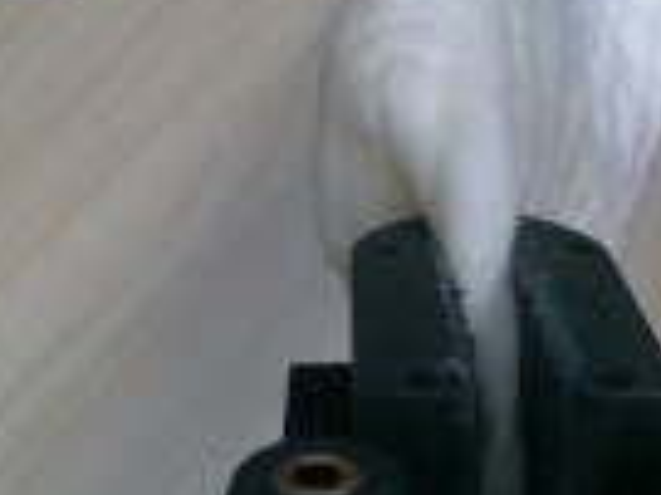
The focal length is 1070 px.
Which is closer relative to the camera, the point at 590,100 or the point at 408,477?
the point at 408,477

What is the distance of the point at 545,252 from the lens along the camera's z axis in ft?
0.321

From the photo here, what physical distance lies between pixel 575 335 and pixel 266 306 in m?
0.277

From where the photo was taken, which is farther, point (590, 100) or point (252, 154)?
point (252, 154)

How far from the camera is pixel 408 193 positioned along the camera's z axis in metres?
0.105

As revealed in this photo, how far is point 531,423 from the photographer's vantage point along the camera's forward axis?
0.087 m

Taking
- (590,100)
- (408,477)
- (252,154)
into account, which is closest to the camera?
(408,477)

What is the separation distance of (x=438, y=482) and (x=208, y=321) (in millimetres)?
280

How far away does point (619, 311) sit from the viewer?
88 mm

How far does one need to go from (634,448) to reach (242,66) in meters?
0.363

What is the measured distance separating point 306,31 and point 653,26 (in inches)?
10.81

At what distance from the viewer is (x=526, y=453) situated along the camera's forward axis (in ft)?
0.295

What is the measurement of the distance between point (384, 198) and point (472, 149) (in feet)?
0.036

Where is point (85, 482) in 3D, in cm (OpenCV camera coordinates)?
(-7.3, 7.0, 32.1)

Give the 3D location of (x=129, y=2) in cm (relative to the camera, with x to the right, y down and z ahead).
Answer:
(-8.4, -10.3, 45.0)

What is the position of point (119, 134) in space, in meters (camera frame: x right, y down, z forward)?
(-0.079, -0.043, 0.404)

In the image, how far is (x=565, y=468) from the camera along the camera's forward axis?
0.078 metres

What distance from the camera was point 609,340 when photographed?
0.083m

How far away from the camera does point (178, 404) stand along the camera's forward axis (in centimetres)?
33.6

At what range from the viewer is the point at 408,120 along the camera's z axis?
4.07 inches

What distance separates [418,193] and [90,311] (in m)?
0.270

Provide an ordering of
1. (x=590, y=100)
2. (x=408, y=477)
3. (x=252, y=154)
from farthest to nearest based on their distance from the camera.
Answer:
(x=252, y=154)
(x=590, y=100)
(x=408, y=477)
